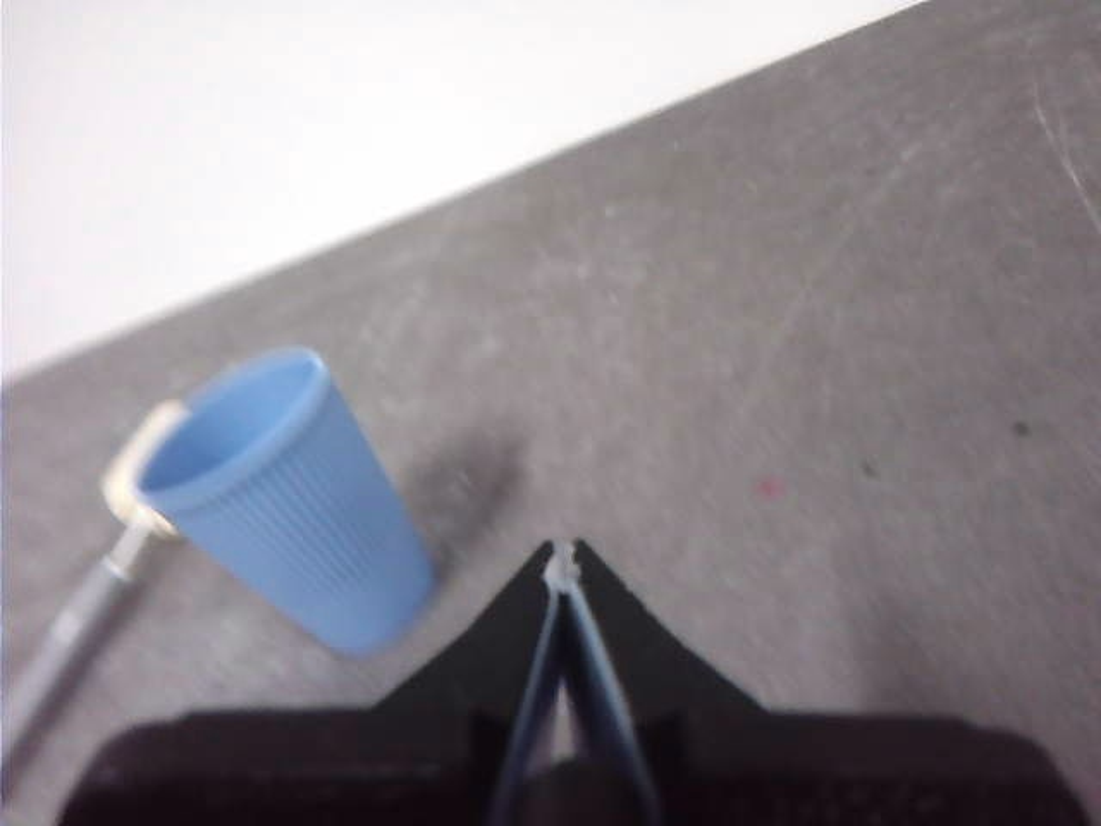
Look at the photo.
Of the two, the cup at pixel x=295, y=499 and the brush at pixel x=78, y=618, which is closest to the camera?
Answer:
The cup is nearer the lens.
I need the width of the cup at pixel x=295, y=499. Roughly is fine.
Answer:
Something like 7 centimetres.
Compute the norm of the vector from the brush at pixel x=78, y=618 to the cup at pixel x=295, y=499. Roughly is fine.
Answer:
It's about 23 centimetres.
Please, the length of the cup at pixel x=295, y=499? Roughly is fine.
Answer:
13 centimetres, roughly.
